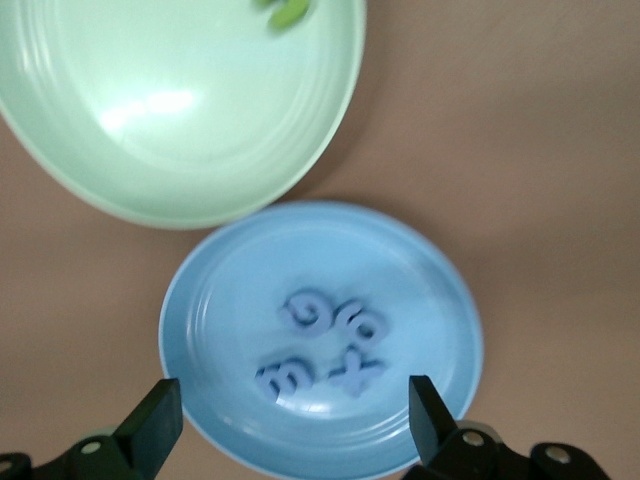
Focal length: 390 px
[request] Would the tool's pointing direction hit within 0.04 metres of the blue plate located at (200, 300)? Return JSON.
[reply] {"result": false}
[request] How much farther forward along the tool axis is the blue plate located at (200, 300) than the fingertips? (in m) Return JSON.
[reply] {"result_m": 0.088}
